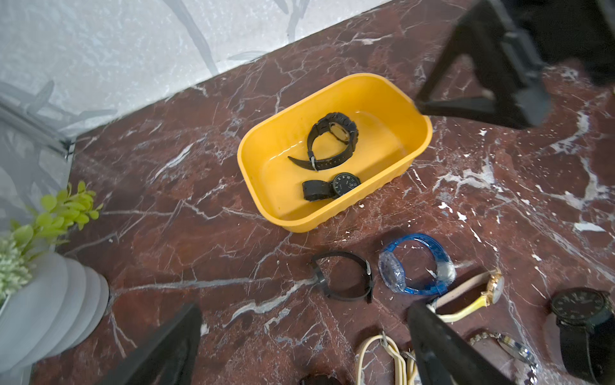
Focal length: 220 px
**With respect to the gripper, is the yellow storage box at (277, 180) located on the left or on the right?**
Left

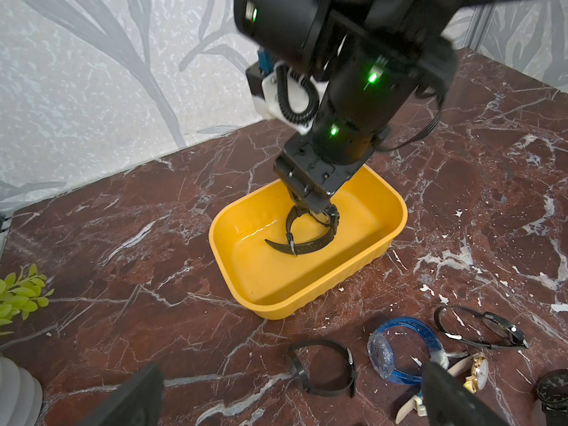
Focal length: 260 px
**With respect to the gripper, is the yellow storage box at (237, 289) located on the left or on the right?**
Left

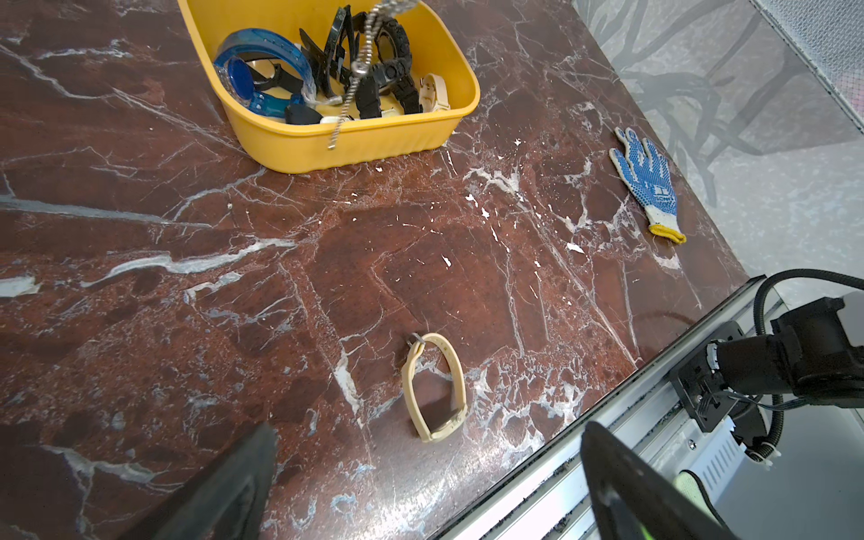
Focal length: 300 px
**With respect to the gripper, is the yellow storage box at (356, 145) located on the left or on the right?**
Left

